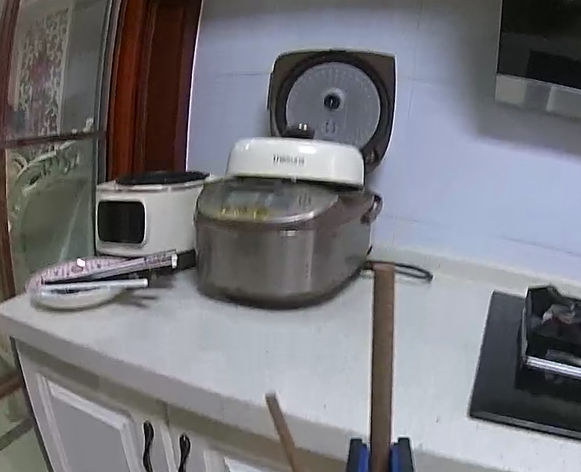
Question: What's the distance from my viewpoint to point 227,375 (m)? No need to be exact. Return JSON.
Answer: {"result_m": 0.50}

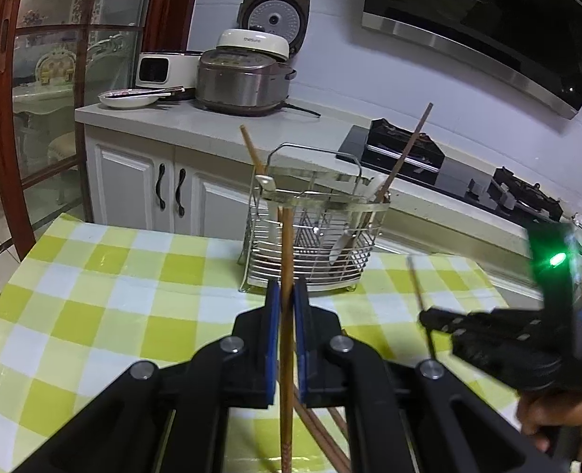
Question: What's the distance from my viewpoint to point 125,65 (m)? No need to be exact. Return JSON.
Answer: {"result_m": 0.89}

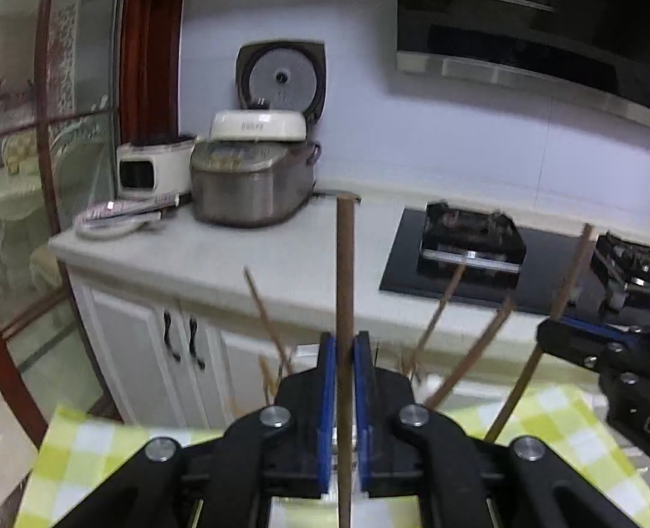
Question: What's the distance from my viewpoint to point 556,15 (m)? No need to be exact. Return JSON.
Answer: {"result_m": 0.56}

